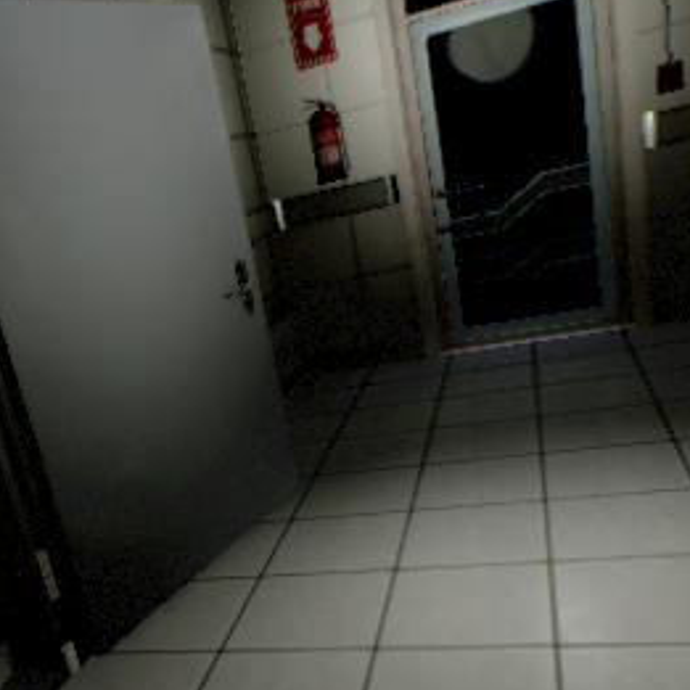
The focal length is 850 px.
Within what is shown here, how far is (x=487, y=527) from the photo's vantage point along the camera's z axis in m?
3.20

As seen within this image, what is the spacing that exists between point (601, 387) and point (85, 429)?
112 inches

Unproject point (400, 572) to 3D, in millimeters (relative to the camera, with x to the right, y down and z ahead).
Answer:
(179, 804, 2947)

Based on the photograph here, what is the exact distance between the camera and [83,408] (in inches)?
104

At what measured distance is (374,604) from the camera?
9.04 feet

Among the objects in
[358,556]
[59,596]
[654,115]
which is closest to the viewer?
[59,596]

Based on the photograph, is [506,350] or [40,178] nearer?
[40,178]

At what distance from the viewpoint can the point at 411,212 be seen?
566 centimetres

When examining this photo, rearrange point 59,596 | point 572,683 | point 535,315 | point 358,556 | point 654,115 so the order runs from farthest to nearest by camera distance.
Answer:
point 535,315 → point 654,115 → point 358,556 → point 59,596 → point 572,683

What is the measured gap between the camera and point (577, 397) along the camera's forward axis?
176 inches

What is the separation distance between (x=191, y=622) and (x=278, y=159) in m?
3.63

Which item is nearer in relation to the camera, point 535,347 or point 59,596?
point 59,596

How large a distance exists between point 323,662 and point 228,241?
5.75ft

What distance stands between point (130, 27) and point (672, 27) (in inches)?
131

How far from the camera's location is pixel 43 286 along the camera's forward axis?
8.33 ft

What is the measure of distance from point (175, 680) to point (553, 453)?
201cm

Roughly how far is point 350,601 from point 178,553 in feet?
2.20

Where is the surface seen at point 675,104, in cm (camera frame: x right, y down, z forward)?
(174, -126, 534)

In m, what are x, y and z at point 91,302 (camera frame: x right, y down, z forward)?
(-0.84, -0.13, 2.72)

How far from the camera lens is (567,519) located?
125 inches

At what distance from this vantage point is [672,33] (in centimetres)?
527

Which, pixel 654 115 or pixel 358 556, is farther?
pixel 654 115

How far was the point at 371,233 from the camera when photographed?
18.9ft
